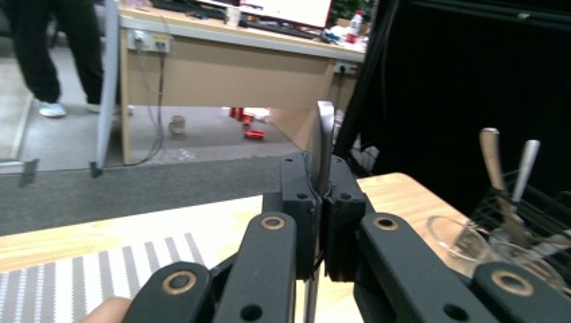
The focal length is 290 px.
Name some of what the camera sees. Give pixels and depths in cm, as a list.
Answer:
- fork handle (325, 144): 8.3 cm

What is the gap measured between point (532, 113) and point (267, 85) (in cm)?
120.7

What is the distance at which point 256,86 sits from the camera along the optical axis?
5.440ft

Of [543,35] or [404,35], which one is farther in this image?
[404,35]

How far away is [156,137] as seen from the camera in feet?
5.911

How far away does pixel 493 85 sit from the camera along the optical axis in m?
1.077

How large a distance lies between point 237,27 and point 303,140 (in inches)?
36.36

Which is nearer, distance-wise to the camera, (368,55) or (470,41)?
(470,41)

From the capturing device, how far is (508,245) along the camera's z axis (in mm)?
372

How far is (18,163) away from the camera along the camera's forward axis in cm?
133.5

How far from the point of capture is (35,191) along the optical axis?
1218 mm

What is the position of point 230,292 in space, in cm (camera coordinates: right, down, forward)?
(-1.0, 2.3, 5.2)

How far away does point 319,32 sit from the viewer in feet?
6.479

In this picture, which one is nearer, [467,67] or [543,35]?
[543,35]

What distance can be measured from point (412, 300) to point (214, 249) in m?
0.329

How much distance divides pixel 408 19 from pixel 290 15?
847 millimetres

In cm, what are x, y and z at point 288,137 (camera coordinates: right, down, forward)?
(3.0, -18.2, 227.9)

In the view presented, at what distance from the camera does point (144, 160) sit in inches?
61.92
